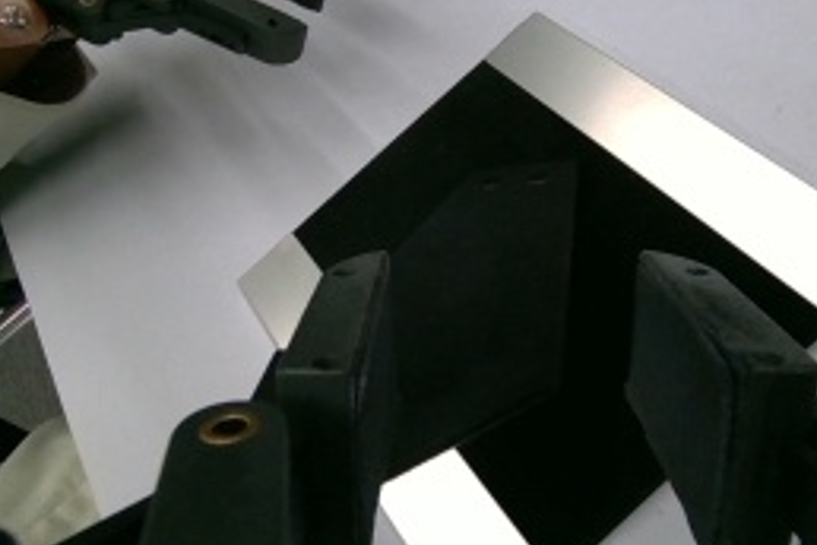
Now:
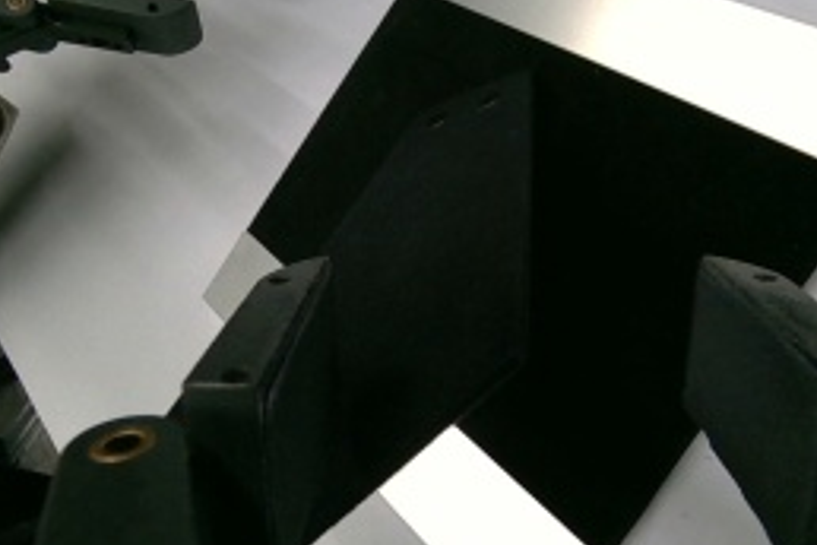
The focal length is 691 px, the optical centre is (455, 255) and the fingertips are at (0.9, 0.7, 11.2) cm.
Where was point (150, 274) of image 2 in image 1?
[186, 248]
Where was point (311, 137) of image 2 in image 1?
[370, 167]
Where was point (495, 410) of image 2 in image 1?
[503, 435]
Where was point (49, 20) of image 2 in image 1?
[180, 9]
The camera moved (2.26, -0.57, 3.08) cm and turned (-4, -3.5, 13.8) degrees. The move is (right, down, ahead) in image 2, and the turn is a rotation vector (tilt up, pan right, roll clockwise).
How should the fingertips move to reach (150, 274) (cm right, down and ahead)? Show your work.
Same point in image 1: (186, 248)
Lens distortion: small
Without the rotation = (186, 248) rotated by (4, 3.5, -13.8) degrees = (233, 259)
Disparity in x = 233 − 150 = 83 px
Pixels from centre = 233 − 455 = -222 px
Depth = (focal length × move right − pixels from centre × move ahead) / disparity = (691 × 2.26 − (-222) × 3.08) / 83 = (1561.66 − (-683.76)) / 83 = 2245.42 / 83 = 27.1 cm
Right of the camera = (x − centre x) × depth / focal length = (150 − 455) × 27.1 / 691 = -12.0 cm
Down from the camera = (y − centre y) × depth / focal length = (274 − 255) × 27.1 / 691 = 0.7 cm
Offset = (right, down, depth) − fingertips = (-12.0, 0.7, 27.1) − (0.9, 0.7, 11.2) = (-12.9, 0.0, 15.9) cm
Between the fingers? no
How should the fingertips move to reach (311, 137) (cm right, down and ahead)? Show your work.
Same point in image 1: (370, 167)
Lens distortion: small
Without the rotation = (370, 167) rotated by (4, 3.5, -13.8) degrees = (387, 137)
Disparity in x = 387 − 311 = 76 px
Pixels from centre = 387 − 455 = -68 px
Depth = (focal length × move right − pixels from centre × move ahead) / disparity = (691 × 2.26 − (-68) × 3.08) / 76 = (1561.66 − (-209.44)) / 76 = 1771.1 / 76 = 23.3 cm
Right of the camera = (x − centre x) × depth / focal length = (311 − 455) × 23.3 / 691 = -4.9 cm
Down from the camera = (y − centre y) × depth / focal length = (137 − 255) × 23.3 / 691 = -4.0 cm
Offset = (right, down, depth) − fingertips = (-4.9, -4.0, 23.3) − (0.9, 0.7, 11.2) = (-5.8, -4.7, 12.1) cm
Between the fingers? no
